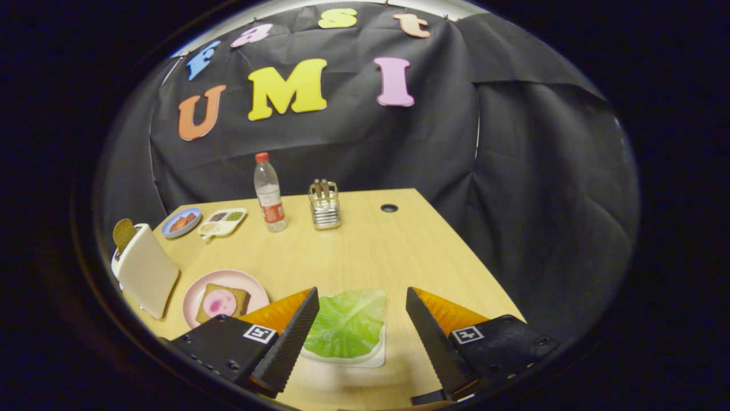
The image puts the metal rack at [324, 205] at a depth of 46.6 cm.
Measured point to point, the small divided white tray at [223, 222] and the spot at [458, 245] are 71.0 cm apart.
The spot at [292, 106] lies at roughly 61.1 cm from the camera.
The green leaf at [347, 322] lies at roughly 21.7 cm from the camera.
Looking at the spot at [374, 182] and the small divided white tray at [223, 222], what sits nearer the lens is the small divided white tray at [223, 222].
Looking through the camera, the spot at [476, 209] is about 81.5 cm away.
